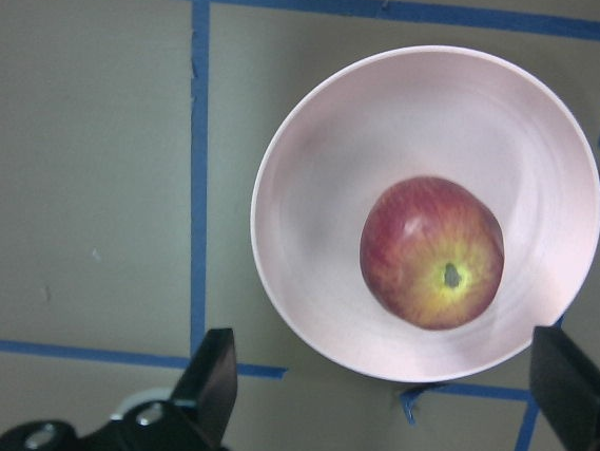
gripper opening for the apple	7 cm
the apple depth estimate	23 cm
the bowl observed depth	27 cm
